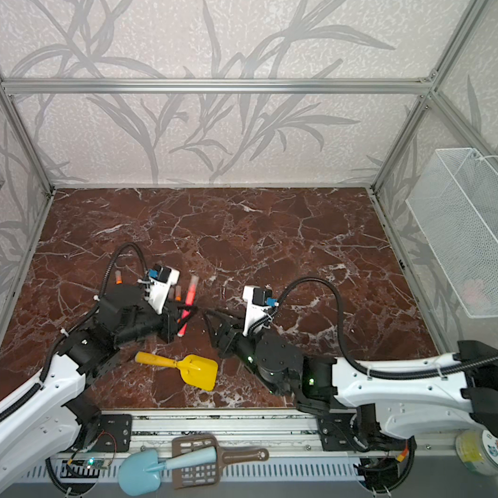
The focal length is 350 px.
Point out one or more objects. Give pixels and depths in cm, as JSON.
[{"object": "yellow toy shovel", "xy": [198, 371], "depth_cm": 82.4}, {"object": "brown toy sieve scoop", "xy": [209, 474], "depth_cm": 71.1}, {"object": "white wire mesh basket", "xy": [494, 249], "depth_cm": 64.6}]
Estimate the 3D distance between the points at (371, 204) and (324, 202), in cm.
16.9
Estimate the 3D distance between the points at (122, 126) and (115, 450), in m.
0.86
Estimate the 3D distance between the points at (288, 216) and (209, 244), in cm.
28.9
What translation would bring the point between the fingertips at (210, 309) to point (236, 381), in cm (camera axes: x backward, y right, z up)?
-9.6, 6.4, -19.7
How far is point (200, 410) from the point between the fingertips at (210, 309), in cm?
25.4
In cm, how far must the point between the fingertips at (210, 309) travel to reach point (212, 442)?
27.8
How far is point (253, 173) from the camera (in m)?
1.25
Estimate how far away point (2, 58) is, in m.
0.91
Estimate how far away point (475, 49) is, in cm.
84.9
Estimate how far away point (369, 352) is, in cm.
86.9
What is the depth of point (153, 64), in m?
0.94
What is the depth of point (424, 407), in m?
0.56
